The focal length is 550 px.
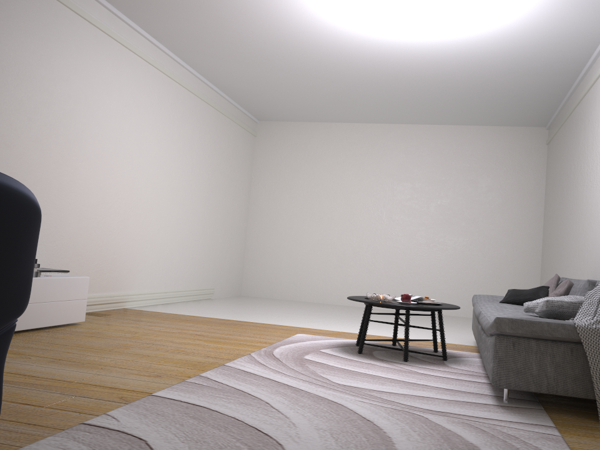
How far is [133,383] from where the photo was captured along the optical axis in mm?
2989

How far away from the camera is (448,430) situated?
2.47m

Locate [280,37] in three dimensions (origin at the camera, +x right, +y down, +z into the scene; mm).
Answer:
(-225, -2119, 6260)

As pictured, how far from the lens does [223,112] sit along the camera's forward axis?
8775 millimetres

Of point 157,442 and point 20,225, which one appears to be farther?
point 157,442

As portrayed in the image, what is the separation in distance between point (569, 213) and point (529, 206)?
209 centimetres

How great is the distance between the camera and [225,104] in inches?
350

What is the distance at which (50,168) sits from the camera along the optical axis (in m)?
5.24

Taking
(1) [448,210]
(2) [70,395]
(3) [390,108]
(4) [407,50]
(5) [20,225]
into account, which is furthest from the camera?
(1) [448,210]

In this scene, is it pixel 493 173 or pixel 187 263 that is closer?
pixel 187 263

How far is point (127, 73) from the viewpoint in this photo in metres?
6.29

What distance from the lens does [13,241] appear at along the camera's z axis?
2.26 ft

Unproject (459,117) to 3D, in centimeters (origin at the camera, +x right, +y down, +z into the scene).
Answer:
(256, -174, 878)

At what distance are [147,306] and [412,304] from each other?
390cm

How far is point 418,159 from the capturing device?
941cm

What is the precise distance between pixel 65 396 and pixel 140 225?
4.23 m

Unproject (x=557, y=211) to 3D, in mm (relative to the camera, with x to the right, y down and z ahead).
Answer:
(3624, -185, 7609)

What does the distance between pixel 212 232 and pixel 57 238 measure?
11.4ft

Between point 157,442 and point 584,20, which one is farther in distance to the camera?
point 584,20

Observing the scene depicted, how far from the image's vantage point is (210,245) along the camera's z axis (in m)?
8.66

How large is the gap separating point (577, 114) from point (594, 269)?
2.27 metres

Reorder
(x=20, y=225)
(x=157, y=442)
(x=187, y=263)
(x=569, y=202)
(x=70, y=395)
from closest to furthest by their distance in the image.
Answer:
1. (x=20, y=225)
2. (x=157, y=442)
3. (x=70, y=395)
4. (x=569, y=202)
5. (x=187, y=263)

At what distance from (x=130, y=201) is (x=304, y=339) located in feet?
9.28
